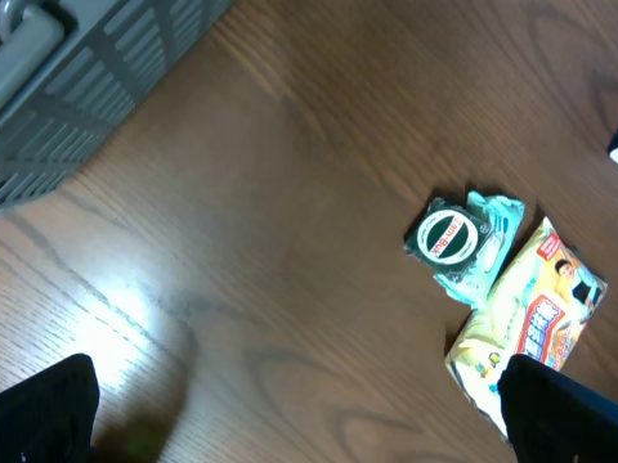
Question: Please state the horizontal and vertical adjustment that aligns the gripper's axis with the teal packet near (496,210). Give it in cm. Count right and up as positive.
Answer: [20.3, -9.3]

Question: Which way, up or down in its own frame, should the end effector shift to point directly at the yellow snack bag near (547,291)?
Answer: down

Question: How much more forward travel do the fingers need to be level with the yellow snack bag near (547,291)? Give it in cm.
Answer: 29.3

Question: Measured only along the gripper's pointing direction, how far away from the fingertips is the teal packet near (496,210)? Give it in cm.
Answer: 31.7

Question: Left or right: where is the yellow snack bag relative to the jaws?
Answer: right

